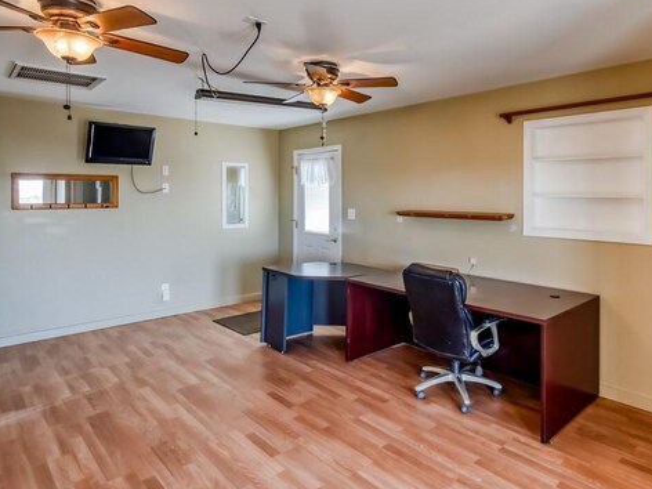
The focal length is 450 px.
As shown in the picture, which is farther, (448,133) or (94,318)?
(94,318)

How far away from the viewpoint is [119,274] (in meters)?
5.31

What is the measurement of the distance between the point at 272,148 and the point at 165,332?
9.33ft

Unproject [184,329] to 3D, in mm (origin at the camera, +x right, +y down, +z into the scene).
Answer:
(-1522, 926, 5138)

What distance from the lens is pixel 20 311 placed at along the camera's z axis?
4.78m

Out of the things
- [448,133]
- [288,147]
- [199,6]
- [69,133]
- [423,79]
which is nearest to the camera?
[199,6]

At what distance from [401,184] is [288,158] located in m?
2.22

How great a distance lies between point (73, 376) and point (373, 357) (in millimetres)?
2489

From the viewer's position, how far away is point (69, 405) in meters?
3.38

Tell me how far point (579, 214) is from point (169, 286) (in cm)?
454

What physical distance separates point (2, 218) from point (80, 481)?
3.15m

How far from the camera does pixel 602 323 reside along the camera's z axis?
311cm

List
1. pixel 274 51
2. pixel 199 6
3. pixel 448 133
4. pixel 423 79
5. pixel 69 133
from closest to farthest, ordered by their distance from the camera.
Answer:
pixel 199 6
pixel 274 51
pixel 423 79
pixel 448 133
pixel 69 133

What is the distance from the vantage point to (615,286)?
303 cm

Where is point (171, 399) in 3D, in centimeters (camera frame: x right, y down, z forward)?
(-109, 112, 339)

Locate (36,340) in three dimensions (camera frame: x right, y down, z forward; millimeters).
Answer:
(-2863, 958, 4862)

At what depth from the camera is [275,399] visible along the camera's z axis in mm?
3339

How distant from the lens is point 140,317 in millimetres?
5476

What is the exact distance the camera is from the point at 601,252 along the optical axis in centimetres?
310

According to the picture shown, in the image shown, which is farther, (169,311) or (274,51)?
(169,311)

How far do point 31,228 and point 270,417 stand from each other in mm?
3314

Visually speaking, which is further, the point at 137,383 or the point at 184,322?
the point at 184,322

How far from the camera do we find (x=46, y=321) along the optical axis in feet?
16.1
